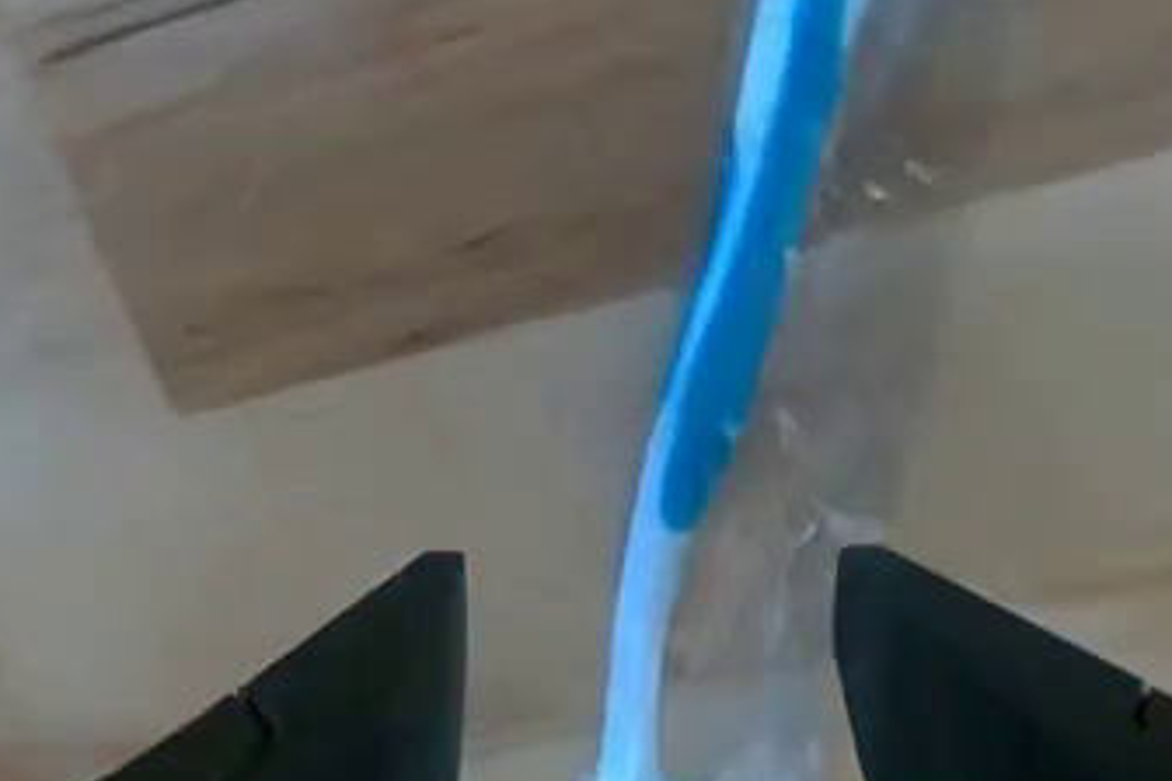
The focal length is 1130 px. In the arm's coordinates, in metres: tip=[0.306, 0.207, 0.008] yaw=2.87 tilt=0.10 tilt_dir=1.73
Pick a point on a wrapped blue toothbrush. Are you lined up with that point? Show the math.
Wrapped blue toothbrush: at (734, 430)
Going straight down, the gripper lands at: (651, 484)
Error right in the image ≈ 0.010 m
Error up in the image ≈ 0.007 m
Image right, in the arm's axes = (cos(yaw), sin(yaw)) = (cos(2.87), sin(2.87)) = (-0.963, 0.268)
Image up, in the arm's axes = (-sin(yaw), cos(yaw)) = (-0.268, -0.963)
Move = error right × image right + error up × image up = 0.010 × (-0.963, 0.268) + 0.007 × (-0.268, -0.963) = (-0.012, -0.004) m
Goal = tip + move = (0.306, 0.207) + (-0.012, -0.004) = (0.294, 0.203) m
Distance to move = √((-0.012)² + (-0.004)²) = 0.013 m
Lined up (within 0.02 m)? 0.013 < 0.02, so yes
